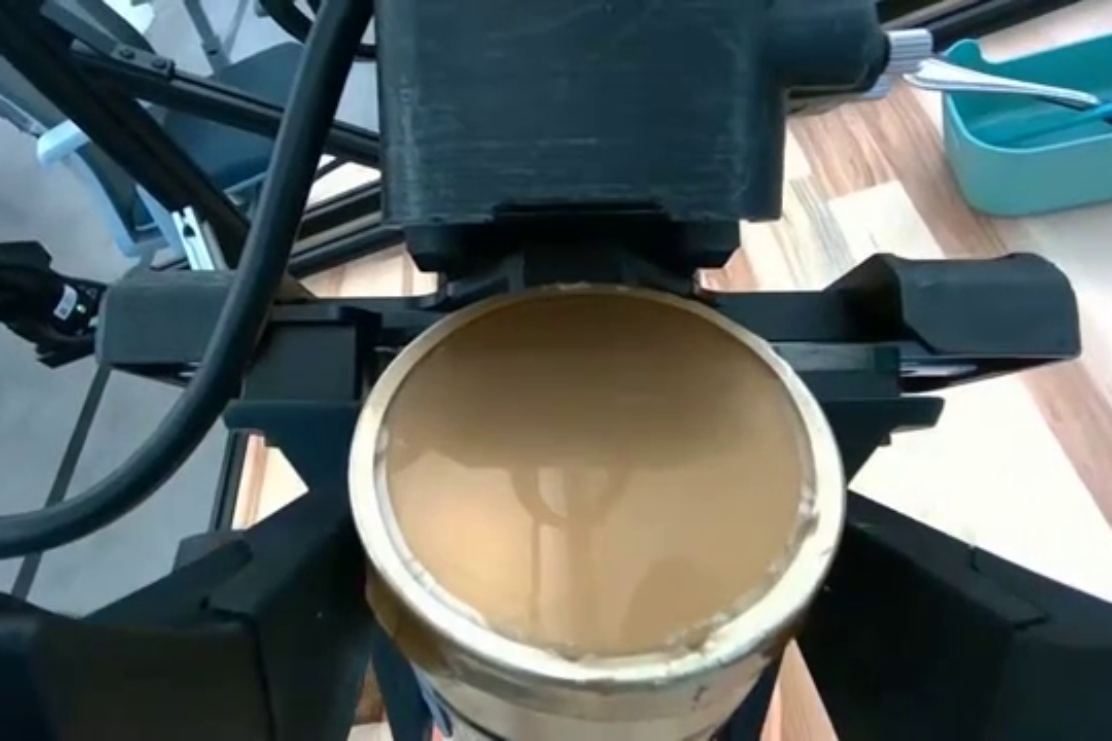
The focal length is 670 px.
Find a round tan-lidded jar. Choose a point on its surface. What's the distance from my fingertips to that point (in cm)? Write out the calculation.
Where the fingertips would meet: pixel (585, 487), depth ≈ 10.9 cm
Round tan-lidded jar: pixel (598, 476), depth ≈ 8.3 cm
Ahead = object depth - fingertip depth = 8.3 - 10.9 = -2.6 cm
Right of the fingertips ≈ -0.1 cm
Down from the fingertips ≈ -0.6 cm
Straight-line distance = √(ahead² + right² + down²) = √((-2.6)² + (-0.1)² + (-0.6)²) = 2.7 cm
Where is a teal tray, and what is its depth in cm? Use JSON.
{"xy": [1084, 165], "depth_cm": 33.9}
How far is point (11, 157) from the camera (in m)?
3.601
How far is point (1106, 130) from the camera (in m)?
0.365
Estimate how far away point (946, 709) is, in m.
0.065
